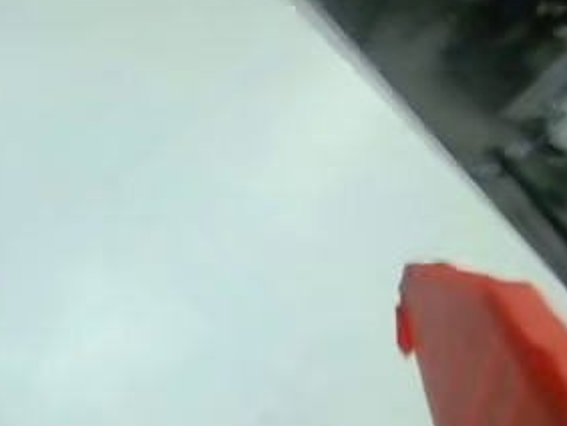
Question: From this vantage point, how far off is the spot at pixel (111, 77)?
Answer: 0.368m

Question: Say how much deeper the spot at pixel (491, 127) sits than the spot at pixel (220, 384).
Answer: 1.882m

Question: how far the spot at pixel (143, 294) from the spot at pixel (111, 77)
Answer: 0.157m

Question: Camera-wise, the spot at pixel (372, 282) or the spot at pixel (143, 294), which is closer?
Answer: the spot at pixel (143, 294)

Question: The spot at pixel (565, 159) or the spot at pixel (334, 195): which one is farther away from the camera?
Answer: the spot at pixel (565, 159)

